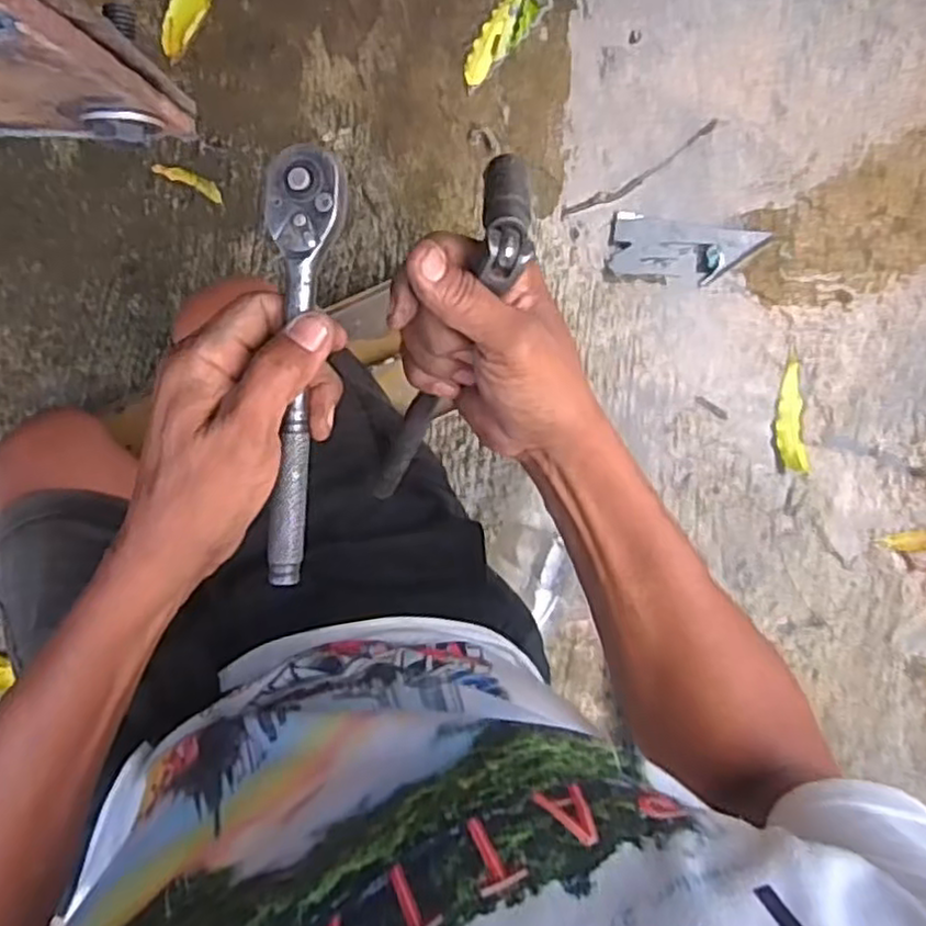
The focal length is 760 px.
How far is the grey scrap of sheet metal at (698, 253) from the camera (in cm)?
88.2
